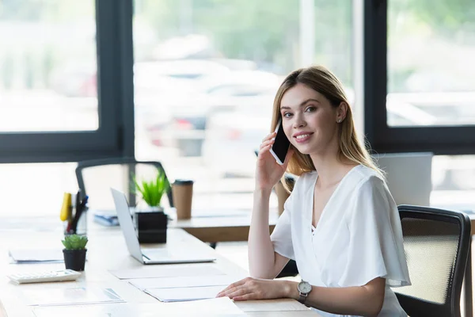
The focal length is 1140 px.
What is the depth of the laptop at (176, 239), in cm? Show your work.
Edges: (112, 195), (215, 259)
True size ≈ 39.4 cm
Size in pixels = √((215 − 112)² + (259 − 195)²) = 121 px
Depth = focal length × true size ÷ size in pixels = 1140 × 39.4 ÷ 121 = 371.2 cm
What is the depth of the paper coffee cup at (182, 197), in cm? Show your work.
Edges: (182, 179), (180, 220)
True size ≈ 17.7 cm
Size in pixels = √((182 − 180)² + (220 − 179)²) = 41 px
Depth = focal length × true size ÷ size in pixels = 1140 × 17.7 ÷ 41 = 492.1 cm
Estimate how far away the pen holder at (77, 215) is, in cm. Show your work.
Edges: (78, 191), (76, 234)
True size ≈ 14.5 cm
Size in pixels = √((78 − 76)² + (234 − 191)²) = 43 px
Depth = focal length × true size ÷ size in pixels = 1140 × 14.5 ÷ 43 = 384.4 cm
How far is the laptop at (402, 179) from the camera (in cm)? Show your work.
Edges: (372, 156), (432, 156)
True size ≈ 26.3 cm
Size in pixels = 432 − 372 = 60 px
Depth = focal length × true size ÷ size in pixels = 1140 × 26.3 ÷ 60 = 499.7 cm
